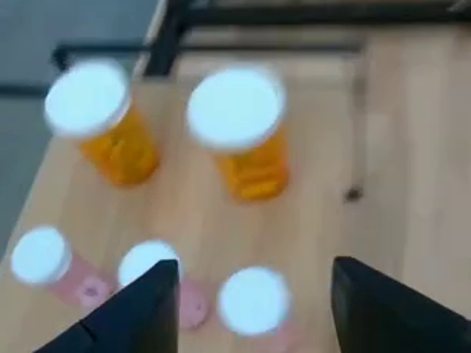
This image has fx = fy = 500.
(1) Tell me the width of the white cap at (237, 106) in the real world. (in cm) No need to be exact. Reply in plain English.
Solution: To grasp the white cap at (237, 106), the gripper must open about 5 centimetres.
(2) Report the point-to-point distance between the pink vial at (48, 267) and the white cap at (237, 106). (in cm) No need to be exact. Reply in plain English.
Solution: Between the pink vial at (48, 267) and the white cap at (237, 106), the distance is 11 centimetres.
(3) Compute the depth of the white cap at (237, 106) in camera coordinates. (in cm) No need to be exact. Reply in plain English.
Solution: From where the picture was taken, the white cap at (237, 106) is about 23 centimetres away.
